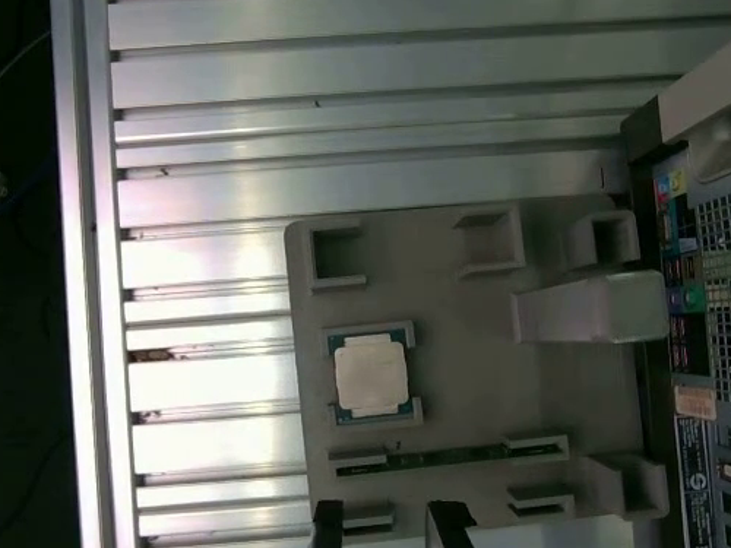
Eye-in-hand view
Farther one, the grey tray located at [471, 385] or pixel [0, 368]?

pixel [0, 368]

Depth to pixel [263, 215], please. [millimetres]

379 millimetres

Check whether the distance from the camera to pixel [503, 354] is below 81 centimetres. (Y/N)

Y

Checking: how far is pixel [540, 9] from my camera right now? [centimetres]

40.0 centimetres

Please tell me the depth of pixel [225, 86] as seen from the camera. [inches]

15.2 inches

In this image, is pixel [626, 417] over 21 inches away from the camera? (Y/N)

N

